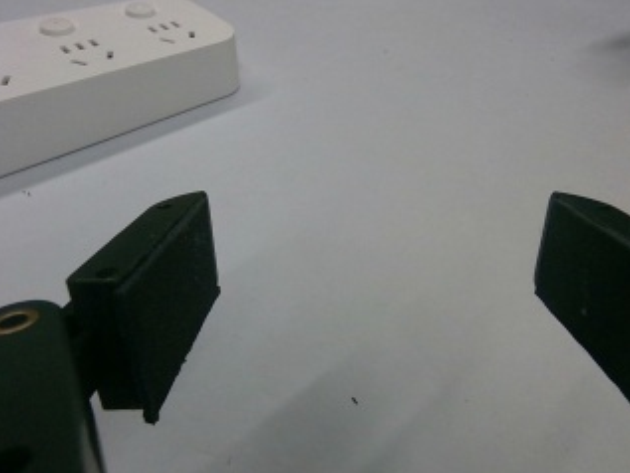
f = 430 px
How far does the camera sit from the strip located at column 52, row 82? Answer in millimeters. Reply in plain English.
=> The estimated depth of the strip located at column 52, row 82 from the camera is 181 mm.
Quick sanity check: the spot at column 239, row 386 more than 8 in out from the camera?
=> No.
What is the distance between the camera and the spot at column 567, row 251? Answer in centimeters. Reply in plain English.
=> The depth of the spot at column 567, row 251 is 9.0 cm.
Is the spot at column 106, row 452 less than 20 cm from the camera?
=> Yes.
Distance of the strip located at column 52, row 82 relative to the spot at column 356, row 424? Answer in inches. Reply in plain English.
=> Going straight from the spot at column 356, row 424 to the strip located at column 52, row 82 covers 6.9 in.
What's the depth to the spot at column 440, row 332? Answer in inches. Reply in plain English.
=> The spot at column 440, row 332 lies at roughly 5.8 in from the camera.
